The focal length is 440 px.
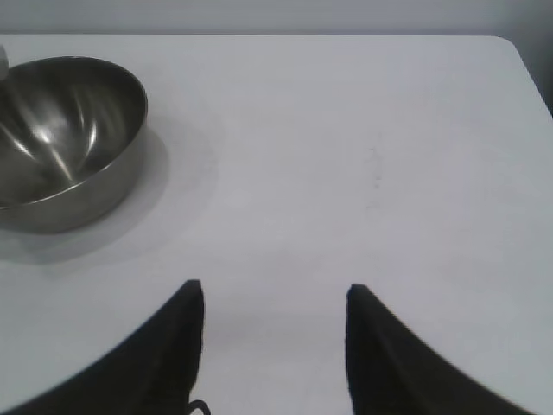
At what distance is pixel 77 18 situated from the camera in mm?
731

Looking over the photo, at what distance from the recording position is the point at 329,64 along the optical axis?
61.4 cm

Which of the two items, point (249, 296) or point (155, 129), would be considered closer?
point (249, 296)

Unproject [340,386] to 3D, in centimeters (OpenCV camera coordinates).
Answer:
(4.5, 13.8, 32.7)

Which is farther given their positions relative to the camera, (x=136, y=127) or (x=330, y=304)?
(x=136, y=127)

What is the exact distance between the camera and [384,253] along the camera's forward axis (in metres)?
0.40

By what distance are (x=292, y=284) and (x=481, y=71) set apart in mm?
398

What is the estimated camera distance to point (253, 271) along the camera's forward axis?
0.40m

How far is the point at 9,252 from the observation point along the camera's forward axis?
427 millimetres

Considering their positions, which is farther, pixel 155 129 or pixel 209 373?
pixel 155 129

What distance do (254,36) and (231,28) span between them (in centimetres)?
5.9

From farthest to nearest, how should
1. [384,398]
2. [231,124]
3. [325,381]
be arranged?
[231,124] → [325,381] → [384,398]

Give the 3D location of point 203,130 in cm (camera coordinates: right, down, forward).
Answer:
(-9.1, -8.2, 53.4)

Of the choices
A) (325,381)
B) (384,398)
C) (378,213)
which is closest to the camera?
(384,398)

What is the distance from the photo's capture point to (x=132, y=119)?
0.48 meters

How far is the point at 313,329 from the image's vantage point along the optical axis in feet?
1.17

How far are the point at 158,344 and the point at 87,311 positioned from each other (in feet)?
1.09

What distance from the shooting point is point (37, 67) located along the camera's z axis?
49.3 centimetres

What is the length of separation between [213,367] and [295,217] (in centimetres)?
16.0

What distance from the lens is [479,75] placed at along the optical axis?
1.880 feet

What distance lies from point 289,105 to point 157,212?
0.709ft

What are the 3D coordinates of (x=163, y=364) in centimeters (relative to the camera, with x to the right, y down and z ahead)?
(-2.1, 3.0, 8.0)

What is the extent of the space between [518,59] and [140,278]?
54.7 cm
